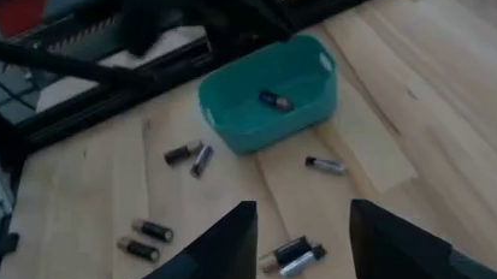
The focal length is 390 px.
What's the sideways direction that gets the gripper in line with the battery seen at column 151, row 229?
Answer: left
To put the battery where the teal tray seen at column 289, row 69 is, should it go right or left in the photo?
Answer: right
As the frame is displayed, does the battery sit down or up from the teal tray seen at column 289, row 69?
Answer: down
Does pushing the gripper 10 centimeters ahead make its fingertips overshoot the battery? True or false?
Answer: false
